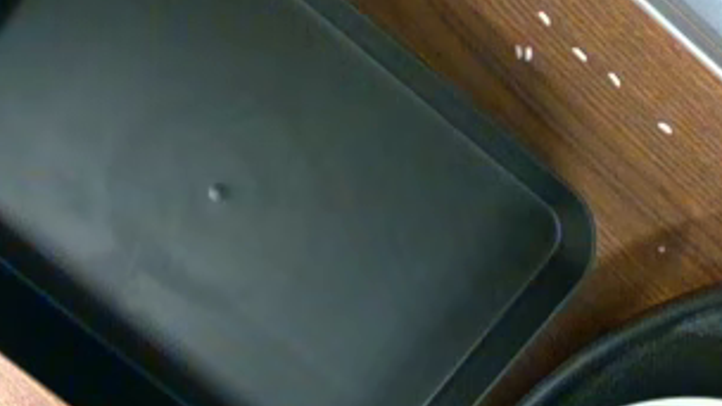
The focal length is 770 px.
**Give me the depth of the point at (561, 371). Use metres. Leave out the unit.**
0.296

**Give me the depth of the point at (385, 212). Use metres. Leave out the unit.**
0.330

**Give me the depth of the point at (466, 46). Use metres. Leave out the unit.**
0.323

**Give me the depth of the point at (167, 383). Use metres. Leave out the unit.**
0.350

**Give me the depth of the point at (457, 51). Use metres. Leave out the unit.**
0.324

